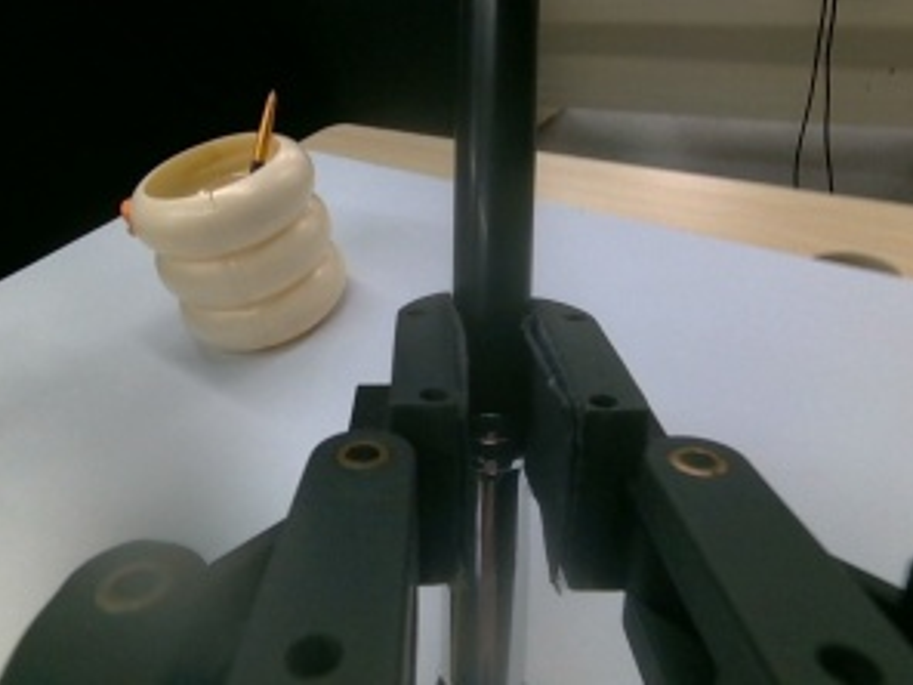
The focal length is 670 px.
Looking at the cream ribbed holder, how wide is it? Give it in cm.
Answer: 9.6 centimeters
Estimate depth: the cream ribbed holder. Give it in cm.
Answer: 33.4 centimeters
